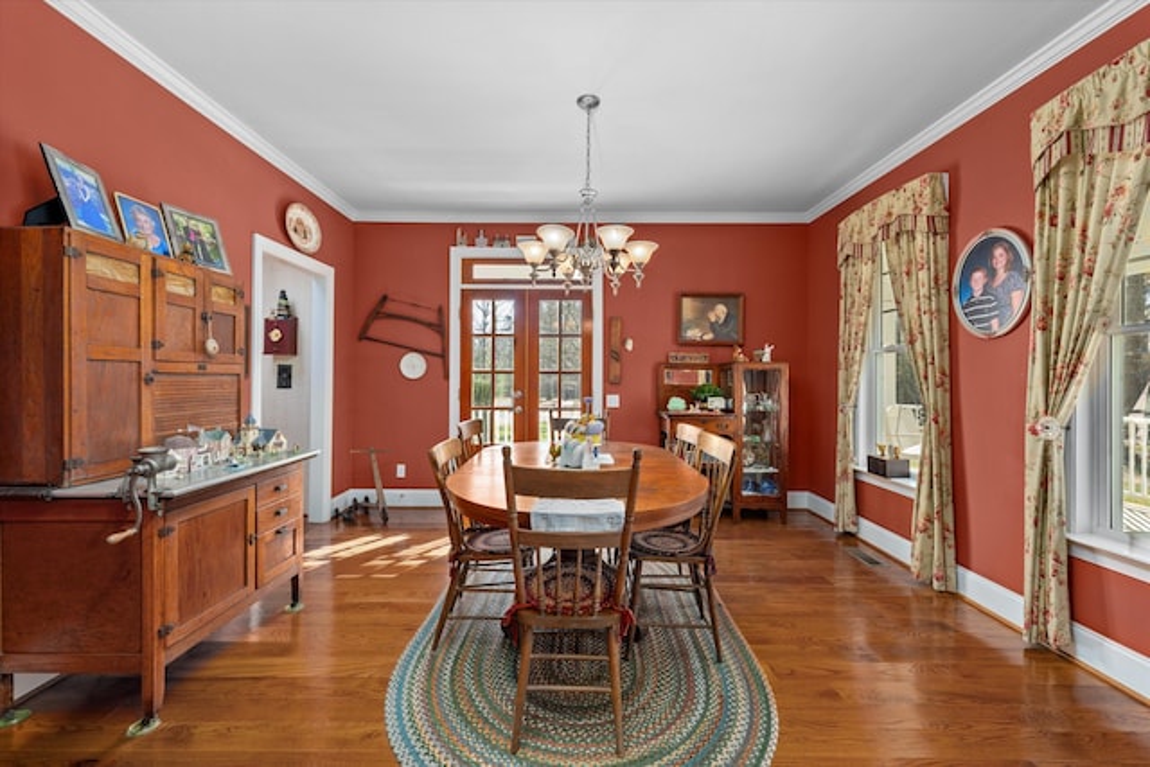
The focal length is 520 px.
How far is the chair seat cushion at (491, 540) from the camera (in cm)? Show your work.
Edges: (467, 541), (510, 545)
Actual span ≈ 20.6 cm
Apparent span = √((510 − 467)² + (545 − 541)²) = 43 px
Distance = focal length × actual span / apparent span = 520 × 20.6 / 43 = 249.1 cm
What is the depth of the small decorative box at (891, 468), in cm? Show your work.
Edges: (866, 465), (910, 470)
Actual span ≈ 31.8 cm
Apparent span = √((910 − 866)² + (470 − 465)²) = 44 px
Distance = focal length × actual span / apparent span = 520 × 31.8 / 44 = 375.8 cm
